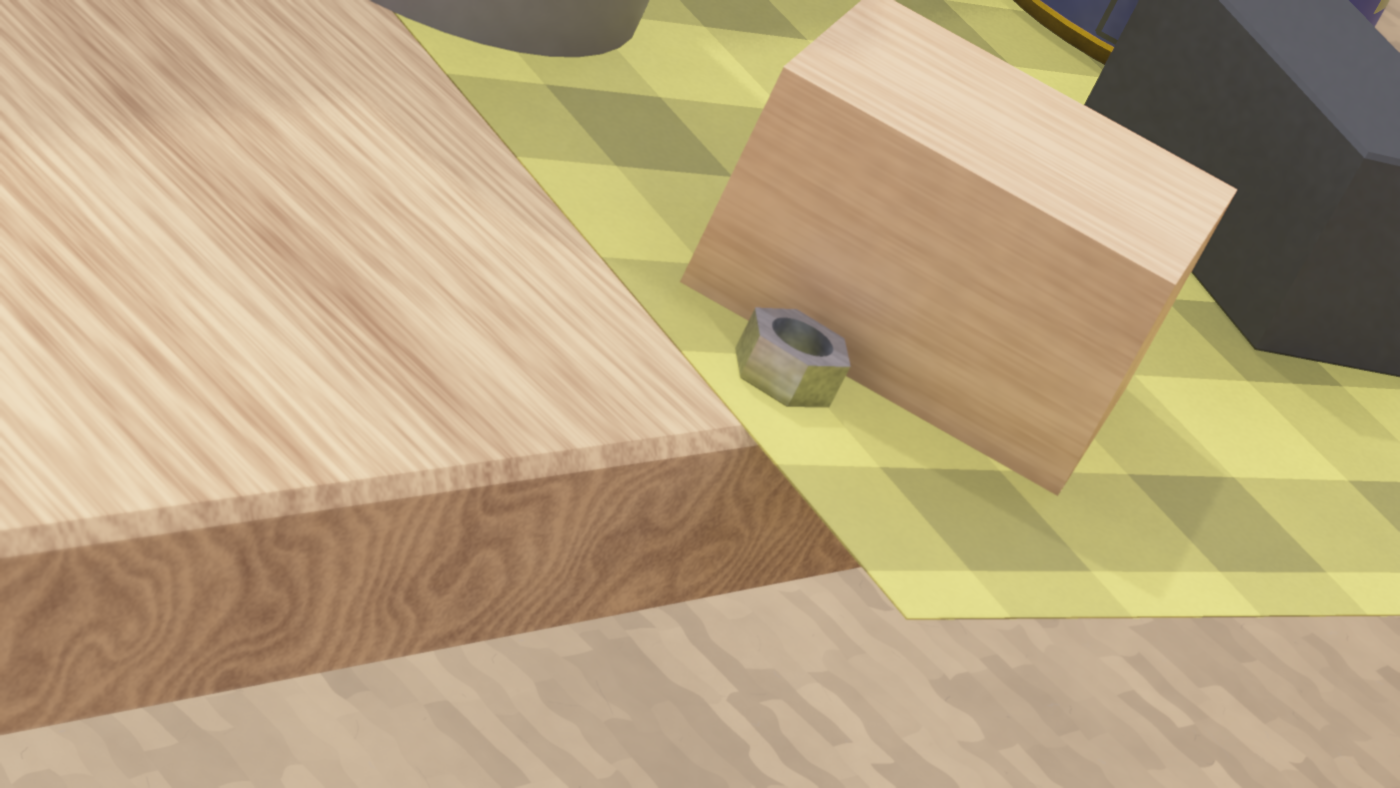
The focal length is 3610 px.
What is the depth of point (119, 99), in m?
0.46
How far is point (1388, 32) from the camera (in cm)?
396.5
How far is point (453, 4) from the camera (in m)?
0.52
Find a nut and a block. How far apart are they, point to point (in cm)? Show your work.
Nut: pixel (792, 358), depth ~ 46.1 cm
Block: pixel (959, 234), depth ~ 46.7 cm
Difference across the image ~ 2.7 cm
Depth difference = 46.7 - 46.1 = 0.6 cm
Distance = sqrt(difference across the image**2 + depth difference**2) = sqrt(2.7**2 + 0.6**2) = 2.8 cm
